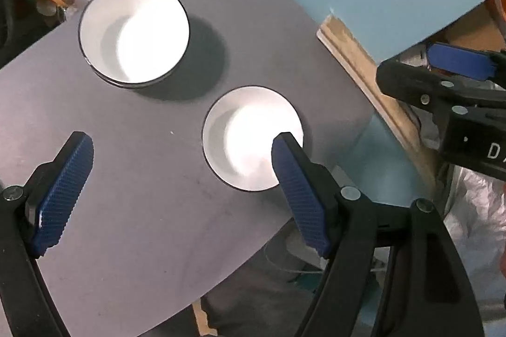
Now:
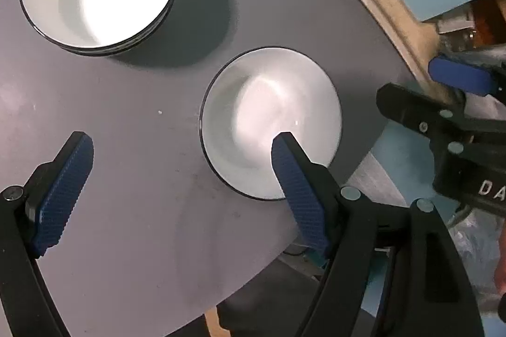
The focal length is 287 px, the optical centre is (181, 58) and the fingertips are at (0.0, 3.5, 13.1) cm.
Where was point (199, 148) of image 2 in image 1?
[202, 160]
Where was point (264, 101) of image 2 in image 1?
[249, 127]
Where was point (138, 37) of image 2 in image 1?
[160, 78]
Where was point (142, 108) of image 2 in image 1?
[157, 129]
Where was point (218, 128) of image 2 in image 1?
[215, 145]
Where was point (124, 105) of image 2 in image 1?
[144, 126]
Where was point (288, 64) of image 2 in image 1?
[267, 100]
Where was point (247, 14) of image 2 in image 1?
[238, 61]
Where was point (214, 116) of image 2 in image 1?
[212, 135]
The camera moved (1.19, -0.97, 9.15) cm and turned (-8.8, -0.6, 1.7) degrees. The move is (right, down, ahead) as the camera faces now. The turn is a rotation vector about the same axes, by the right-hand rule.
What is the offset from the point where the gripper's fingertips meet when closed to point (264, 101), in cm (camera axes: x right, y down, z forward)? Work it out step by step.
In image 1: (249, 127)
Lens distortion: too large to triangulate
Depth by eye ≈ 23.7 cm
Right of the camera ≈ 7.1 cm
Down from the camera ≈ 3.8 cm
Offset = (right, down, depth) - fingertips = (7.1, 3.8, 23.7) - (0.0, 3.5, 13.1) = (7.1, 0.3, 10.6) cm
Would closing now pinch that exact spot? no
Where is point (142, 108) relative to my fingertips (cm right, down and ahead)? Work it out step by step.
In image 1: (157, 129)
Lens distortion: too large to triangulate
Depth by eye ≈ 23.4 cm
Right of the camera = (x - centre x) × depth / focal length = (142 - 181) × 23.4 / 287 = -3.2 cm
Down from the camera = (y - centre y) × depth / focal length = (108 - 58) × 23.4 / 287 = 4.1 cm
Offset = (right, down, depth) - fingertips = (-3.2, 4.1, 23.4) - (0.0, 3.5, 13.1) = (-3.2, 0.6, 10.3) cm
Would closing now pinch that exact spot? no
